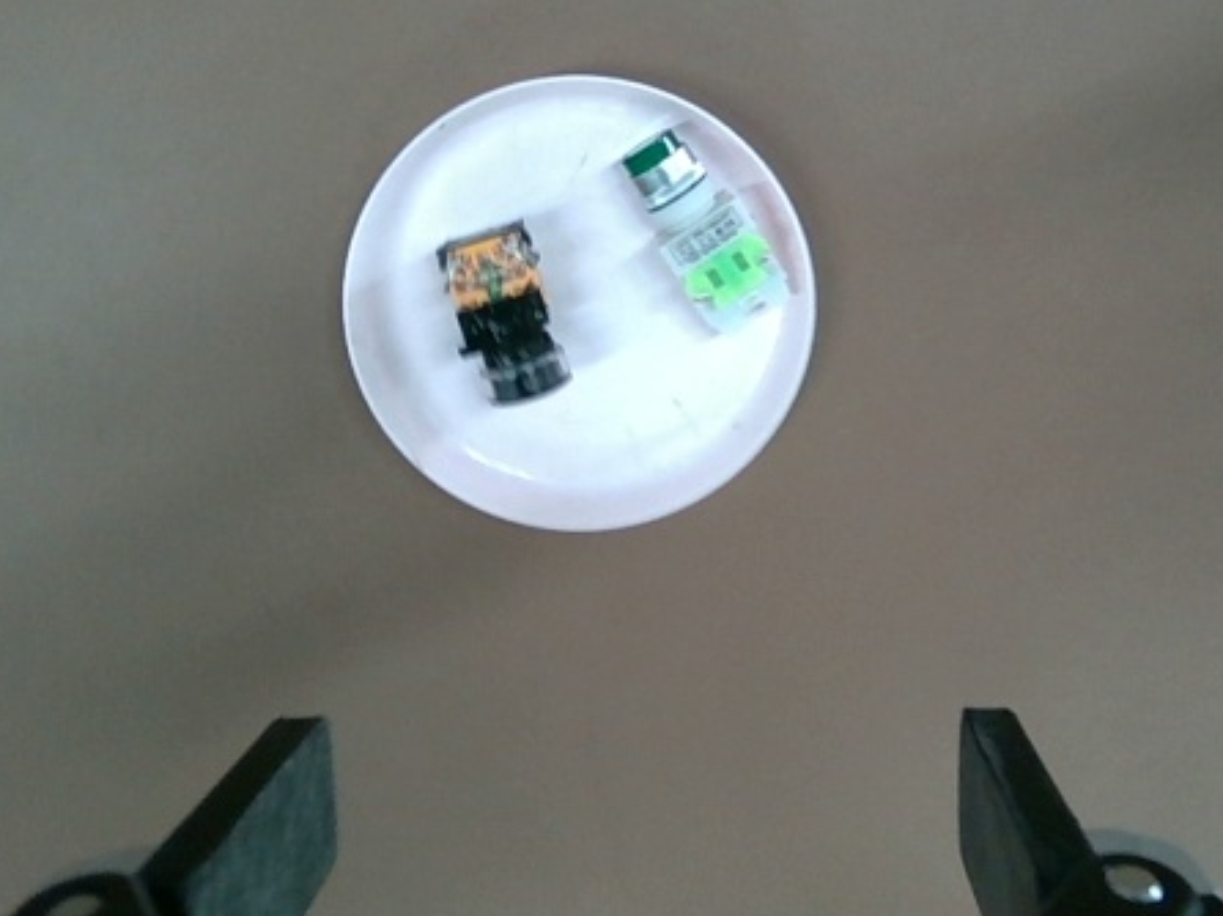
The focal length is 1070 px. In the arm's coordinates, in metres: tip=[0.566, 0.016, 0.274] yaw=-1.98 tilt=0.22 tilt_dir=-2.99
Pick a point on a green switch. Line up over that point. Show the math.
Green switch: at (708, 242)
Spot straight below the gripper: (610, 301)
Error right in the picture ≈ 0.039 m
Error up in the picture ≈ 0.028 m
Picture right, in the arm's axes = (cos(yaw), sin(yaw)) = (cos(-1.98), sin(-1.98)) = (-0.398, -0.917)
Picture up, in the arm's axes = (-sin(yaw), cos(yaw)) = (0.917, -0.398)
Move = error right × picture right + error up × picture up = 0.039 × (-0.398, -0.917) + 0.028 × (0.917, -0.398) = (0.010, -0.047) m
Goal = tip + move = (0.566, 0.016) + (0.010, -0.047) = (0.576, -0.031) m
Distance to move = √(0.010² + (-0.047)²) = 0.048 m
Lined up before the move (within 0.02 m)? 0.048 ≥ 0.02, so no
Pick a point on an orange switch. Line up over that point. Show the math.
Orange switch: at (503, 311)
Spot straight below the gripper: (610, 301)
Error right in the picture ≈ -0.041 m
Error up in the picture ≈ 0.004 m
Picture right, in the arm's axes = (cos(yaw), sin(yaw)) = (cos(-1.98), sin(-1.98)) = (-0.398, -0.917)
Picture up, in the arm's axes = (-sin(yaw), cos(yaw)) = (0.917, -0.398)
Move = error right × picture right + error up × picture up = -0.041 × (-0.398, -0.917) + 0.004 × (0.917, -0.398) = (0.020, 0.036) m
Goal = tip + move = (0.566, 0.016) + (0.020, 0.036) = (0.586, 0.052) m
Distance to move = √(0.020² + 0.036²) = 0.041 m
Lined up before the move (within 0.02 m)? 0.041 ≥ 0.02, so no
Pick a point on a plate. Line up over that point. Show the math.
Plate: at (577, 489)
Spot straight below the gripper: (610, 301)
Error right in the picture ≈ -0.017 m
Error up in the picture ≈ -0.081 m
Picture right, in the arm's axes = (cos(yaw), sin(yaw)) = (cos(-1.98), sin(-1.98)) = (-0.398, -0.917)
Picture up, in the arm's axes = (-sin(yaw), cos(yaw)) = (0.917, -0.398)
Move = error right × picture right + error up × picture up = -0.017 × (-0.398, -0.917) + (-0.081) × (0.917, -0.398) = (-0.068, 0.048) m
Goal = tip + move = (0.566, 0.016) + (-0.068, 0.048) = (0.498, 0.064) m
Distance to move = √((-0.068)² + 0.048²) = 0.083 m
Lined up before the move (within 0.02 m)? 0.083 ≥ 0.02, so no
